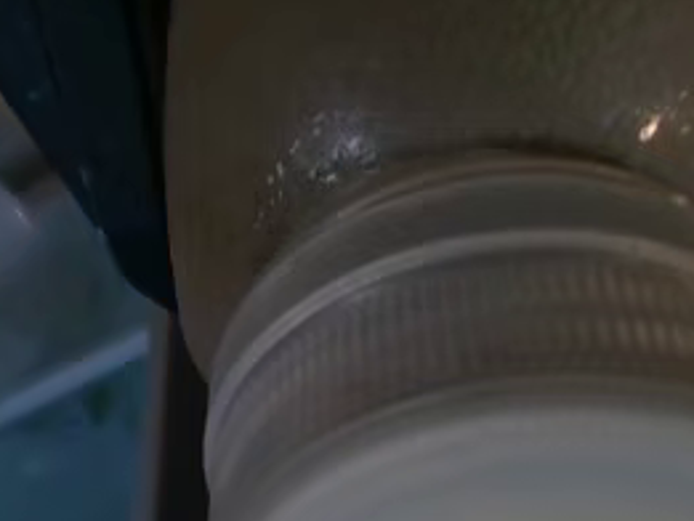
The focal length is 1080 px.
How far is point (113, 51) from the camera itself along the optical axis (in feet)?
0.230

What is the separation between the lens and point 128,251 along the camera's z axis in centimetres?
8.1

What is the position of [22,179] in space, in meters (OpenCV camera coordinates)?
(-0.244, -0.060, 0.825)

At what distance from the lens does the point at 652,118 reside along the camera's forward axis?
64mm

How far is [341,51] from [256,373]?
2.0cm

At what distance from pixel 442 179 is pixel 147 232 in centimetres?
2.7

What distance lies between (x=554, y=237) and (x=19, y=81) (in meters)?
0.036

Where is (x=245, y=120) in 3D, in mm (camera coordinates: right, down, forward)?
(-6, -8, 68)

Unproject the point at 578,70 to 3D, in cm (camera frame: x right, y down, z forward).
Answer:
(1.3, -1.1, 6.4)

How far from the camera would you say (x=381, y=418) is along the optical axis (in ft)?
0.181

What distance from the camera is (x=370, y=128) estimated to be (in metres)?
0.064

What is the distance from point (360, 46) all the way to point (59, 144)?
23mm

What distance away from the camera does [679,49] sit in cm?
6.6

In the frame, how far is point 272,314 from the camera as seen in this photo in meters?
0.062

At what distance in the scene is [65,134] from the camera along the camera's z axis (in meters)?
0.074

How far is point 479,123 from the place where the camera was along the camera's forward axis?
64 mm
